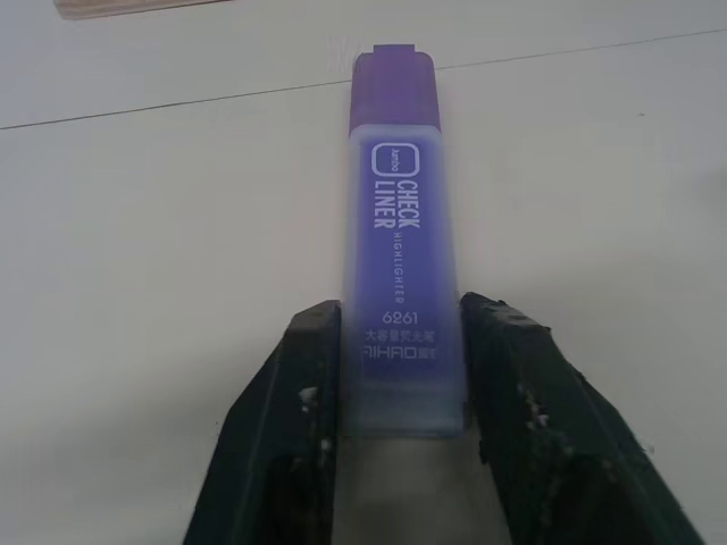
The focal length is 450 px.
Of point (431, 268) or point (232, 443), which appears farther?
point (431, 268)

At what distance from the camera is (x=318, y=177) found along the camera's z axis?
141mm

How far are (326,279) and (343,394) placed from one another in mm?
32

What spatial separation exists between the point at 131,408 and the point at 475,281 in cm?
8.5

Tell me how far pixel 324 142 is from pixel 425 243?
0.220 feet

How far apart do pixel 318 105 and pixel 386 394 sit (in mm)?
111

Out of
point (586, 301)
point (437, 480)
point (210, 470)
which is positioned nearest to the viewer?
point (210, 470)

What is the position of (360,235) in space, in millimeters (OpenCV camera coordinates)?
(-1, -9, 102)

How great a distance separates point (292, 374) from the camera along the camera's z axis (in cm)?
7.5

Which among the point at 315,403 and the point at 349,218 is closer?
the point at 315,403

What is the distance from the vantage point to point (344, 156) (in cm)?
14.7

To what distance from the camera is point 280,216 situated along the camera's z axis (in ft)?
0.430

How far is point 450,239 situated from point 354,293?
2.5 centimetres

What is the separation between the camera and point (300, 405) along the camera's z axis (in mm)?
67

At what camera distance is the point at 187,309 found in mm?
114

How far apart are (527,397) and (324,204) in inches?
3.38

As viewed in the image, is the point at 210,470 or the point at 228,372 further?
the point at 228,372

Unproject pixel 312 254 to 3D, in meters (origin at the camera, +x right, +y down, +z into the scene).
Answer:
(-0.014, -0.005, 0.121)

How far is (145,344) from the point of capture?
11.0 centimetres

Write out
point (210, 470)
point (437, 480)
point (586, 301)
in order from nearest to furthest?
point (210, 470) < point (437, 480) < point (586, 301)

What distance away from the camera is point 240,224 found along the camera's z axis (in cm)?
13.0

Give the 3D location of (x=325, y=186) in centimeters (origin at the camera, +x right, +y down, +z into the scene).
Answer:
(-1.2, -2.7, 13.9)

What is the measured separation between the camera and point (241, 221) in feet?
0.428
